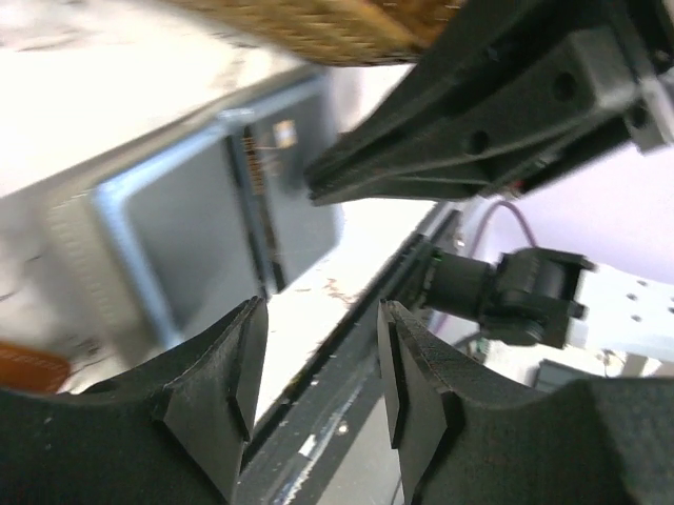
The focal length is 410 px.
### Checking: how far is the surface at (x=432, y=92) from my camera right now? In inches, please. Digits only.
5.9

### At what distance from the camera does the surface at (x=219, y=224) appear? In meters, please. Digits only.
0.161

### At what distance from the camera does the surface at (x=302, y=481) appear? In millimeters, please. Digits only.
309

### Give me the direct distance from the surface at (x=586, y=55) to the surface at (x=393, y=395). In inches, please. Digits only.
4.1

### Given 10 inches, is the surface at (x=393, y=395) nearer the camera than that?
yep

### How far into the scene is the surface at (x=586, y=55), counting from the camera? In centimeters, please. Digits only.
10.6

